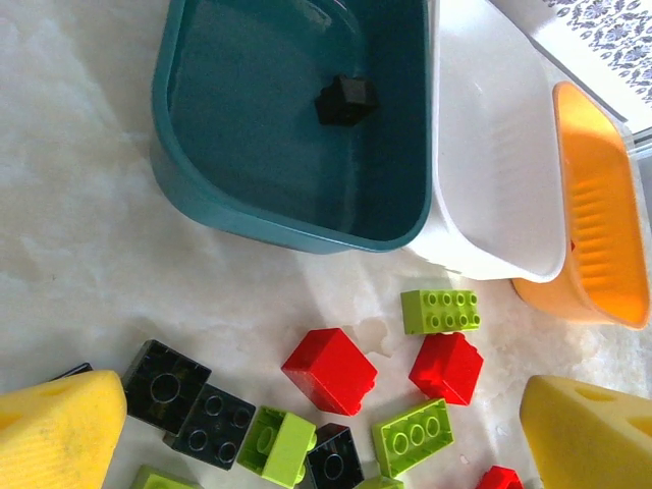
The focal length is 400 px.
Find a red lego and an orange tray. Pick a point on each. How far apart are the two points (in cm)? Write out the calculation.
Red lego: pixel (327, 366), depth ≈ 21.9 cm
Orange tray: pixel (601, 285), depth ≈ 44.0 cm
Gap across the image ≈ 31.0 cm
Depth gap = 44.0 - 21.9 = 22.1 cm
Distance = √(gap across the image² + depth gap²) = √(31.0² + 22.1²) = 38.1 cm
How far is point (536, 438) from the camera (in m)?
0.089
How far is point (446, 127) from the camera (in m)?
0.381
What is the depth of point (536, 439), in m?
0.089
